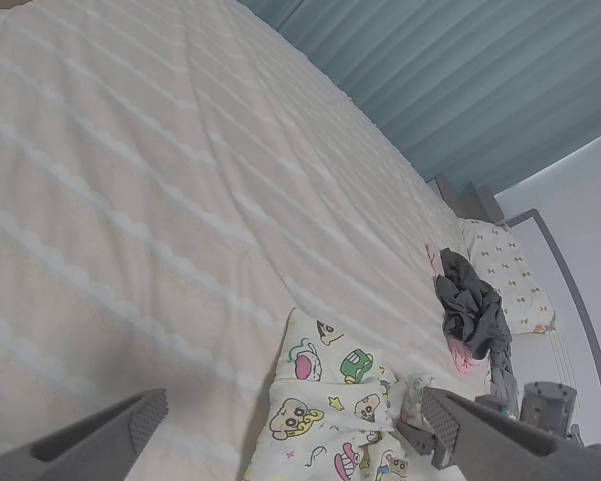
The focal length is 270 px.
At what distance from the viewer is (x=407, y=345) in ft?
1.661

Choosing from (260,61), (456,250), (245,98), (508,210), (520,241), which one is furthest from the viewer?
(508,210)

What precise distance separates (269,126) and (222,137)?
14.2cm

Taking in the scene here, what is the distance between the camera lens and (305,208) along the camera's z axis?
480 millimetres

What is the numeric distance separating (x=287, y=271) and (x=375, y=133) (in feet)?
3.017

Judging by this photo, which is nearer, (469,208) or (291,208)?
(291,208)

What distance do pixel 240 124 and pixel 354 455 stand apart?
1.740 feet

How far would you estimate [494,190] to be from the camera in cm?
167.7

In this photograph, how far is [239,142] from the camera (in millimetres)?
443

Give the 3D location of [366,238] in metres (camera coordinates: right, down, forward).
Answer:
(0.145, -0.005, 0.586)

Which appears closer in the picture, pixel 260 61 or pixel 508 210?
pixel 260 61

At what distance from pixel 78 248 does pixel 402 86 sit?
5.119 ft

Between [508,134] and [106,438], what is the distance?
1993 mm

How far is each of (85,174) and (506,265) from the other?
1608 millimetres

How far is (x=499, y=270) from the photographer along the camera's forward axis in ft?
3.826

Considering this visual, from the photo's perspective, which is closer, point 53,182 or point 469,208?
point 53,182

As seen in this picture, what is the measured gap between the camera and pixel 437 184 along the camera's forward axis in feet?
5.573

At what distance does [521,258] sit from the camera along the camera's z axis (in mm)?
1219

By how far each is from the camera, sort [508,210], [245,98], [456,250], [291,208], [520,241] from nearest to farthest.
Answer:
[291,208], [245,98], [456,250], [520,241], [508,210]

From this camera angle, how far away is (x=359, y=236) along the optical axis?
1.860 ft

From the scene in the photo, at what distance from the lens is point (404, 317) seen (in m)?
0.548

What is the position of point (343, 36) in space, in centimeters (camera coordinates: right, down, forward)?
(21.4, -100.7, 116.1)

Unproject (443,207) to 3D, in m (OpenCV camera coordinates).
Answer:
(0.736, -0.179, 1.316)
